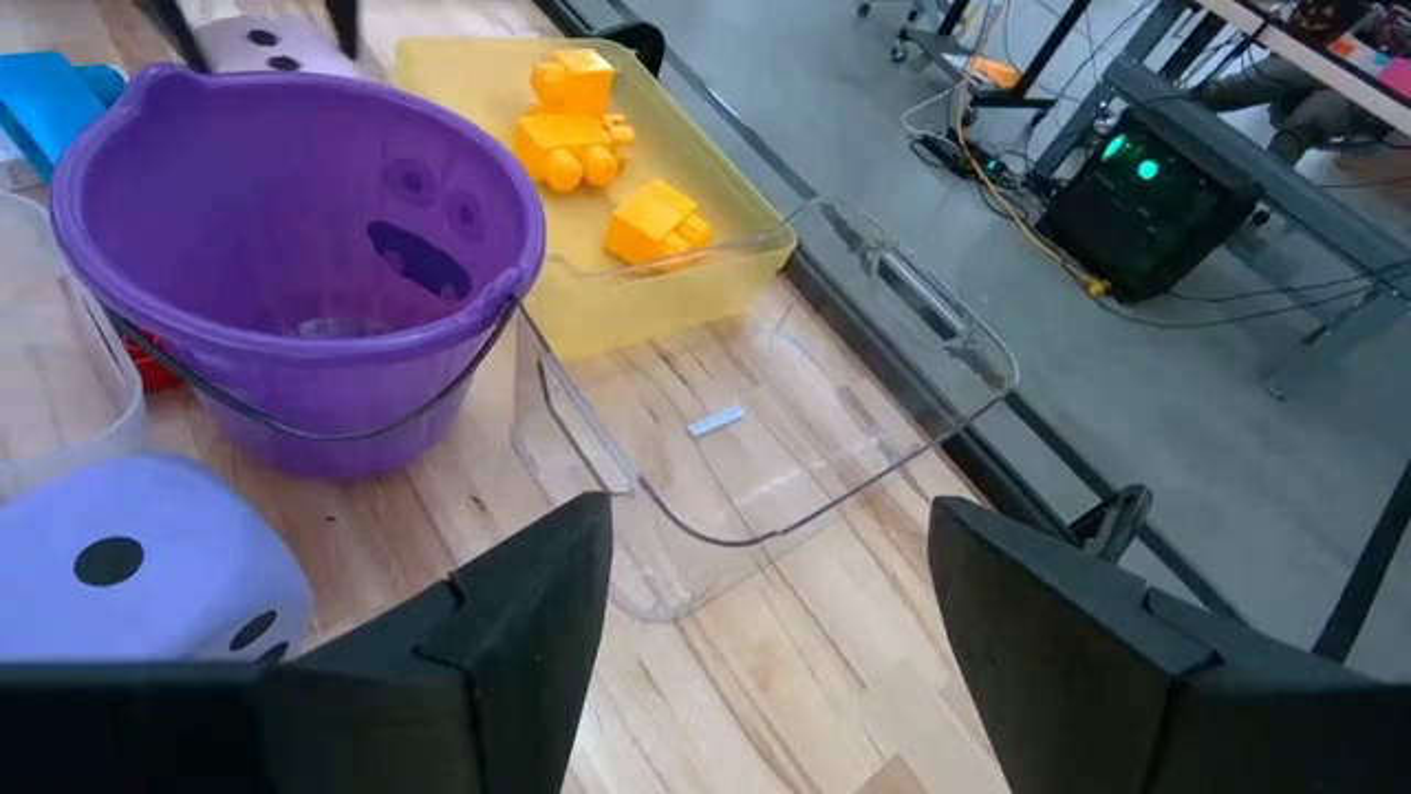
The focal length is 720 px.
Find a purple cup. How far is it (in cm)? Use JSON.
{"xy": [298, 265], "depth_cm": 36.3}
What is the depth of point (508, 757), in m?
0.07
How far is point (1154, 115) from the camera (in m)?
2.42
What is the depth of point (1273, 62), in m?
2.57
